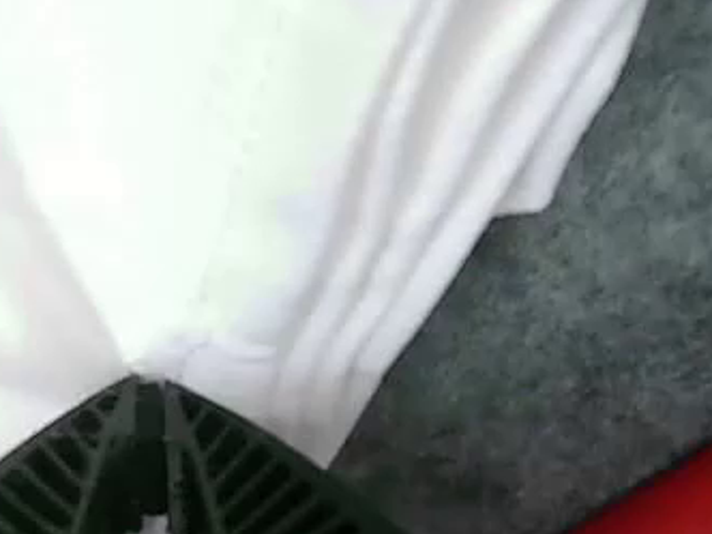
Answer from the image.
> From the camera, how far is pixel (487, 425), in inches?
5.3 inches
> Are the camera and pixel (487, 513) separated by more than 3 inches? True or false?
true
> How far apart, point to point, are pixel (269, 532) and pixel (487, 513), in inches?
1.8 inches
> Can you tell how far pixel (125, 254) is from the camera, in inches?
4.6 inches
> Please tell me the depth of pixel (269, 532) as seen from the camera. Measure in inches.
4.0 inches
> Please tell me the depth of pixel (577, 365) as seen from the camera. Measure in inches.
5.3 inches
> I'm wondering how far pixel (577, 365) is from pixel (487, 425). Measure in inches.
0.6 inches
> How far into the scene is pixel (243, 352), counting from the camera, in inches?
4.7 inches
